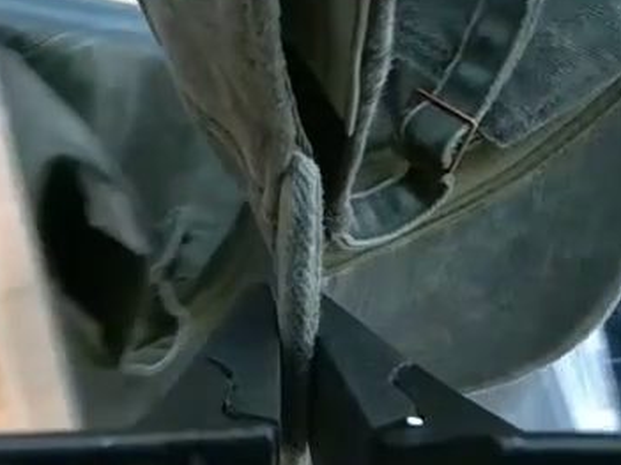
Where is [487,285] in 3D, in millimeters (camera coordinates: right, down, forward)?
(46, 14, 160)

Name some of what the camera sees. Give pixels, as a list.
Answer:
- green hat [430, 122]

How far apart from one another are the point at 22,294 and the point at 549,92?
0.748 feet

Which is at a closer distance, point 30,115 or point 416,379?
point 416,379

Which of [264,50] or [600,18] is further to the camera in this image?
[600,18]

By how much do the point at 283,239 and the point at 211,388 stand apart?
0.03 metres

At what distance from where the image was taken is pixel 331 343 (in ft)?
0.27

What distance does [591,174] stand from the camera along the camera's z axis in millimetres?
154

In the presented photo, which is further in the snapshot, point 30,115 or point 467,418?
point 30,115

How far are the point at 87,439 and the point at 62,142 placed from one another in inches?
10.35

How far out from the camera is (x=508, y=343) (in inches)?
6.43

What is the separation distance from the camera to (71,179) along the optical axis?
261 mm

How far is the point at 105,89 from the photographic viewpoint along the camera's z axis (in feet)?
0.96

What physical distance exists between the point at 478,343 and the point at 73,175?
0.19 m

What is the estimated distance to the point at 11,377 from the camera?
250 millimetres

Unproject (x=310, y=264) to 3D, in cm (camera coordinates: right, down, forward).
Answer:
(0.0, 0.5, 8.4)

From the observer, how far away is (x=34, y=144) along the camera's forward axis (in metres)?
0.26

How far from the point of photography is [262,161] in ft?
0.29
